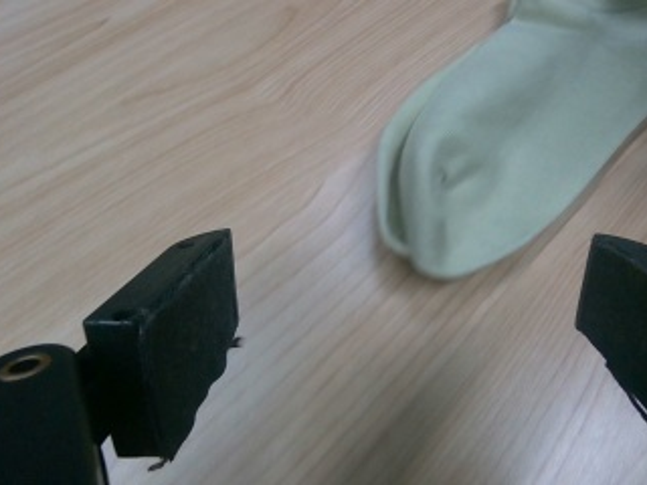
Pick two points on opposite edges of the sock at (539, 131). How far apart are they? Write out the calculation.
True size ~ 7.7 cm
Edge pixels: (469, 51), (587, 185)
Apparent size = sqrt((587 - 469)**2 + (185 - 51)**2) = 179 px
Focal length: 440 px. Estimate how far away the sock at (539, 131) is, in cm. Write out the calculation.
Depth = focal length * true size / apparent size = 440 * 7.7 / 179 = 18.9 cm
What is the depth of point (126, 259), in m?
0.158
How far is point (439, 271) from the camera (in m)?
0.154
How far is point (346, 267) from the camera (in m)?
0.158
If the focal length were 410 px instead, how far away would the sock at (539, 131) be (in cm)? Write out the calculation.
Depth = focal length * true size / apparent size = 410 * 7.7 / 179 = 17.6 cm
